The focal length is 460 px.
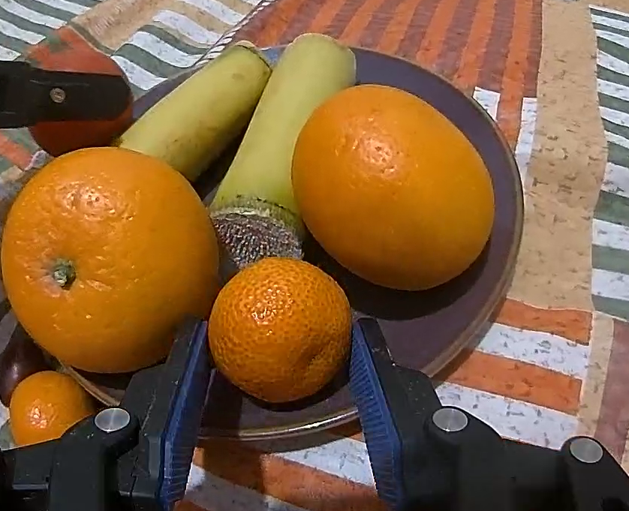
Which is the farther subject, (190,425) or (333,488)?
(333,488)

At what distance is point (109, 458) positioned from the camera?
70 millimetres

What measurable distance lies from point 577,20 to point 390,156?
217 millimetres

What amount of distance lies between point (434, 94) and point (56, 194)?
0.155 m

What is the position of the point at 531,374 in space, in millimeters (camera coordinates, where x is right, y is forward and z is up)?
(68, 132, -38)

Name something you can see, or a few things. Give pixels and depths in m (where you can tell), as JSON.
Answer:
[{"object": "tomato", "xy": [79, 133], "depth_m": 0.164}, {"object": "small mandarin", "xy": [280, 328], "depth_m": 0.108}, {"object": "plate", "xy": [504, 204], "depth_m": 0.148}, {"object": "dark round fruit", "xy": [19, 369]}]

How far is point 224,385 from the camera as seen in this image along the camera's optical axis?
0.430 feet

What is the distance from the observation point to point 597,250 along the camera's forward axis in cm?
16.1

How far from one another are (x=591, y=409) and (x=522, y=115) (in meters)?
0.124

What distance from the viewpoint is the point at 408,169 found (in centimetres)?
11.2

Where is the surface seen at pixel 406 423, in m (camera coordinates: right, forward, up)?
(0.018, 0.083, -0.032)

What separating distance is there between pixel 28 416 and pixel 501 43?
0.268m

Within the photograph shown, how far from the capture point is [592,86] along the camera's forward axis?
0.646 ft

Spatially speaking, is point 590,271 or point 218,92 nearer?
point 590,271

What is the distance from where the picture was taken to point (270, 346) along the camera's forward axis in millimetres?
107

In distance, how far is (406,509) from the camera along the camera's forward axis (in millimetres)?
68

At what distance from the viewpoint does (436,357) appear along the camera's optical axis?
12.0 cm

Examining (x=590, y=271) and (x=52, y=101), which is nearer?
(x=52, y=101)
